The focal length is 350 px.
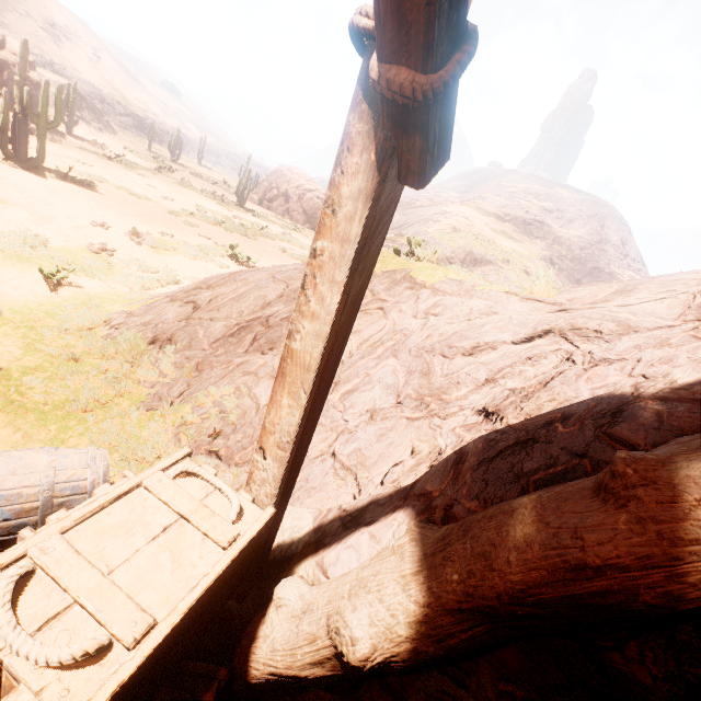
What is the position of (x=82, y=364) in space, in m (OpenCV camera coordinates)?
(-3.46, 0.18, 4.53)

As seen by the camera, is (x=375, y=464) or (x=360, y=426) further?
(x=360, y=426)

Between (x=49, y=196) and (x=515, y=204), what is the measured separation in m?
64.8

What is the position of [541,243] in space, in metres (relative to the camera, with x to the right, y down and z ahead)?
(29.29, -16.37, 53.72)

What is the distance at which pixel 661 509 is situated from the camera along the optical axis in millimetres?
878

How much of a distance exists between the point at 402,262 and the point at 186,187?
25.6 m

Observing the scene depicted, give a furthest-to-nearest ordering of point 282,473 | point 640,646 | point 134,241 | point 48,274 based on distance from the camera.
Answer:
point 134,241 > point 48,274 > point 282,473 > point 640,646

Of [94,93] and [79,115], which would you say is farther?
[94,93]

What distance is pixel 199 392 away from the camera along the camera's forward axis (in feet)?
12.8

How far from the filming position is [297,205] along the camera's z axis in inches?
1369

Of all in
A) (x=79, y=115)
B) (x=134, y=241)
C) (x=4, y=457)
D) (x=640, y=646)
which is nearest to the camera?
(x=640, y=646)

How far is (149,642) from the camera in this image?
48.3 inches

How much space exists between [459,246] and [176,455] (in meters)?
38.4

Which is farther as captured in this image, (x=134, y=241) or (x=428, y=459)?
(x=134, y=241)

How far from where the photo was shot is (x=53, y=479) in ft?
7.75

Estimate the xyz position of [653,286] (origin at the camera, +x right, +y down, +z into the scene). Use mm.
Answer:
(3151, -667, 3646)

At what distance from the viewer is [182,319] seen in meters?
5.08

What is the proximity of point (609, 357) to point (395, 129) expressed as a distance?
290cm

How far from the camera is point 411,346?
3820mm

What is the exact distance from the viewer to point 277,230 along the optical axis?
2448 cm

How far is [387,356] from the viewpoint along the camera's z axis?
3811 mm

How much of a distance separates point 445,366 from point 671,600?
9.15 feet

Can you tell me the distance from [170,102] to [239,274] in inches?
3834
